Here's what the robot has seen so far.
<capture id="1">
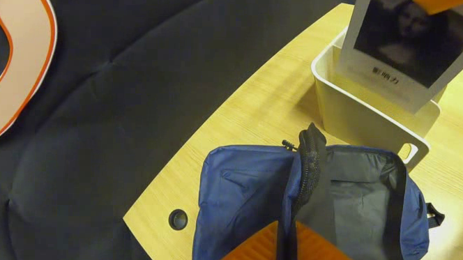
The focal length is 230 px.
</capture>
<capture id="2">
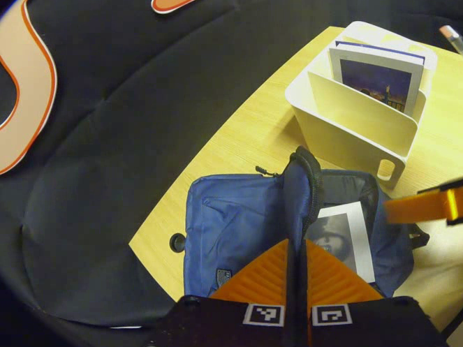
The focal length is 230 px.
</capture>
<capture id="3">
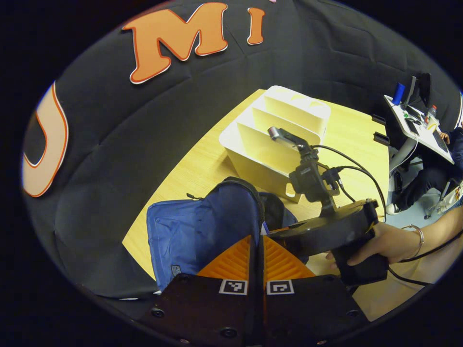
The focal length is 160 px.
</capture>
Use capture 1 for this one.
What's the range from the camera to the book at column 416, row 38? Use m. 0.162
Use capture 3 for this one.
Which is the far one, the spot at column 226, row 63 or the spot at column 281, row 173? spot at column 226, row 63
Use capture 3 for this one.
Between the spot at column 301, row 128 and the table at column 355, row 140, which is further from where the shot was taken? table at column 355, row 140
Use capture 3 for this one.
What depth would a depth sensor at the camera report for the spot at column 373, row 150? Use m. 0.439
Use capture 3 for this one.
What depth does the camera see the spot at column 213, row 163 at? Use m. 0.586
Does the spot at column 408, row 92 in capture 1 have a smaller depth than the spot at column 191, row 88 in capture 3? yes
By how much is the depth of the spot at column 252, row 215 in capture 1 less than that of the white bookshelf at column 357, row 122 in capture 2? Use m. 0.079
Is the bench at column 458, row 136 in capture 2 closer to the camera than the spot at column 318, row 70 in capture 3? yes
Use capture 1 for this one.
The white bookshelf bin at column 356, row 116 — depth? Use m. 0.333
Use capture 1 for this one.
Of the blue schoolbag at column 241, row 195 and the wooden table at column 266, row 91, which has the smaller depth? blue schoolbag
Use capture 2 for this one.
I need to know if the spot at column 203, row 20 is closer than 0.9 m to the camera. yes
